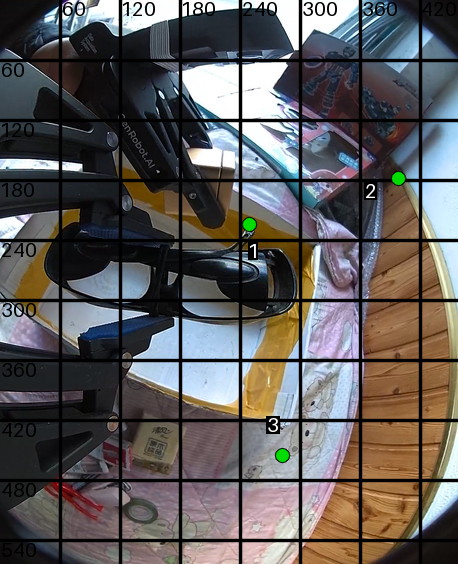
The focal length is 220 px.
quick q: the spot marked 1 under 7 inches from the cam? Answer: Nope.
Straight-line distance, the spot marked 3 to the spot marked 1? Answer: Roughly 14.0 inches in a straight line.
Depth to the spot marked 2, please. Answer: It's roughly 16.3 inches from the lens.
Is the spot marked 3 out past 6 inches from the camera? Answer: Yep.
